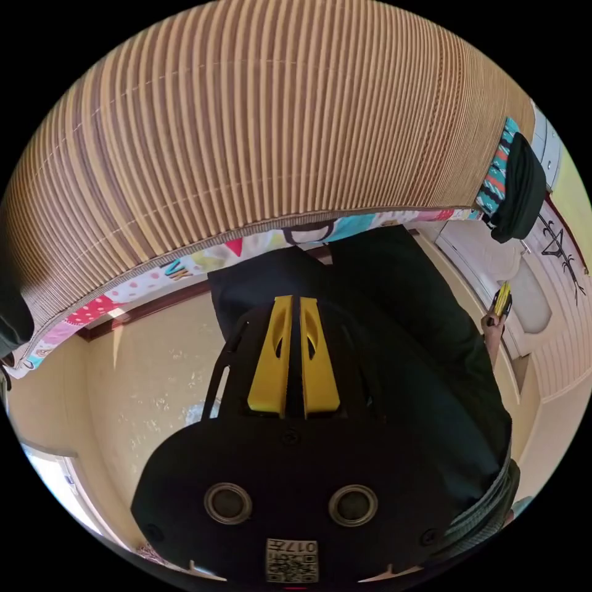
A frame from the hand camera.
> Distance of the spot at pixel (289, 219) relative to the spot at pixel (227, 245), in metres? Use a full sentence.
The straight-line distance between the spot at pixel (227, 245) and the spot at pixel (289, 219) is 0.094 m.
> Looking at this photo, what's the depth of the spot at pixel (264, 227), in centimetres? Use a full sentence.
The spot at pixel (264, 227) has a depth from the camera of 22.1 cm.
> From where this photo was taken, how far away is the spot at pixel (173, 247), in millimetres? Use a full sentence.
Seen from the camera, the spot at pixel (173, 247) lies at a depth of 180 mm.
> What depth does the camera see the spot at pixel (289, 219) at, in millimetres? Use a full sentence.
The z-distance from the camera to the spot at pixel (289, 219) is 225 mm.
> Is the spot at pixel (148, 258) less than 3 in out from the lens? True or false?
False
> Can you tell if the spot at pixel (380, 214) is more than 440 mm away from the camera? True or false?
False
